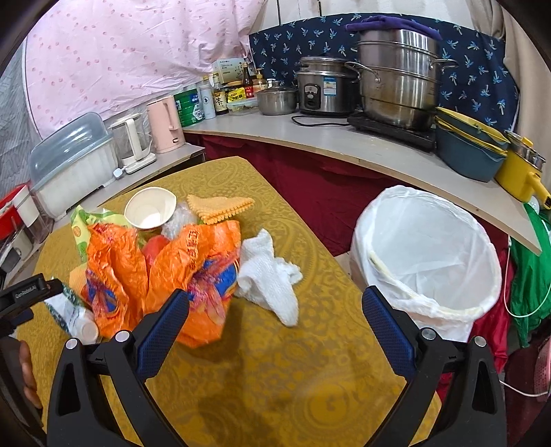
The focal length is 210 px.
1. Is the spot at pixel x=391, y=217 set back farther from the camera than the spot at pixel x=247, y=396? (yes/no)
yes
2. What's the camera's distance to the spot at pixel x=339, y=119 (cm)? Leave out the unit.
71.3
3. How far are the spot at pixel x=412, y=154 and the spot at pixel x=334, y=302 from each other (cm)? Leave out the unit.
46.8
4. Verify: the spot at pixel x=286, y=249 has smaller depth from the camera than the spot at pixel x=334, y=302. (yes/no)
no
5. Estimate the distance between the camera and the spot at pixel x=412, y=154. I need it in cm. Leave out the unit.
45.2
